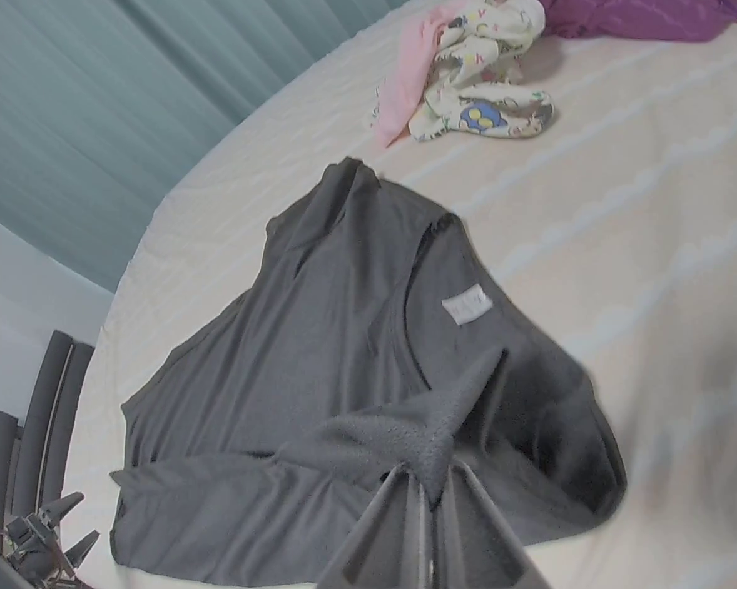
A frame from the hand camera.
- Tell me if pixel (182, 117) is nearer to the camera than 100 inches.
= yep
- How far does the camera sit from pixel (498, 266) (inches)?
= 8.6
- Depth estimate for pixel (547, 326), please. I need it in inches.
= 6.9
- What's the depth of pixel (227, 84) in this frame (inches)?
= 51.9
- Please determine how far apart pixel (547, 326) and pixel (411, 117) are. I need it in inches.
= 11.3
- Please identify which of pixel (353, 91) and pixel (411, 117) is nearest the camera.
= pixel (411, 117)
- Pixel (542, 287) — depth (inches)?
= 7.5
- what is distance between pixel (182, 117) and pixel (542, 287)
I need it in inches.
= 71.6
